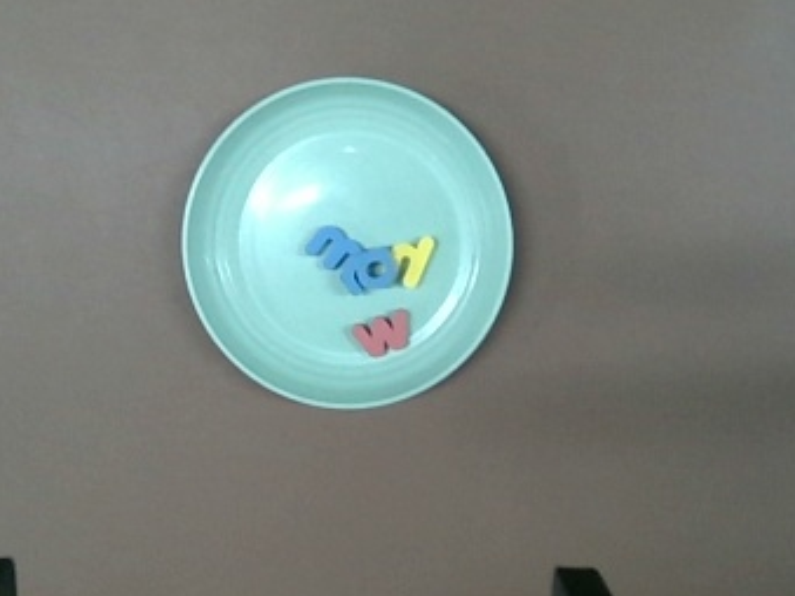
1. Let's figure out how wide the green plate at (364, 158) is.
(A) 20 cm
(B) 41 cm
A
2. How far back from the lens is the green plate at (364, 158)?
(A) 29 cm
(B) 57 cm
B
